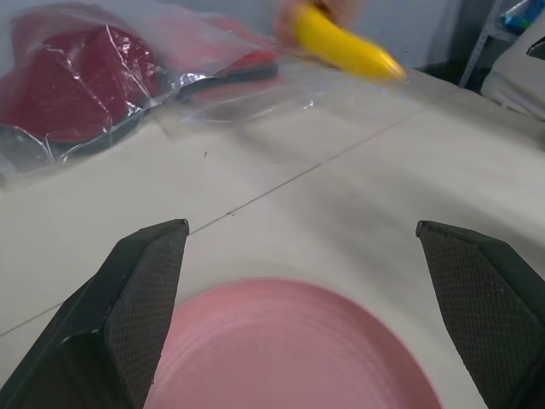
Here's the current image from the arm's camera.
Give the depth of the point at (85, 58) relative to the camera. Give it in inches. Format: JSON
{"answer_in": 15.1}
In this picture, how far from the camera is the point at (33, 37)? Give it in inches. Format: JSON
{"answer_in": 15.4}
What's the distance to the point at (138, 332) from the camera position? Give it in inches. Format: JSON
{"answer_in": 2.7}
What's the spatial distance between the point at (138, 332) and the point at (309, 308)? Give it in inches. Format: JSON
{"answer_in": 7.8}
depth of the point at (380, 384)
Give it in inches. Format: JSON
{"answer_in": 8.6}
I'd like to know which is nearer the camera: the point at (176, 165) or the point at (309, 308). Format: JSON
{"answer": "point at (309, 308)"}
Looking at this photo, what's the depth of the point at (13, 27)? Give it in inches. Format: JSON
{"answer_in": 16.7}
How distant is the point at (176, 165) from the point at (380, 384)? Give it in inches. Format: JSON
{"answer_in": 11.4}
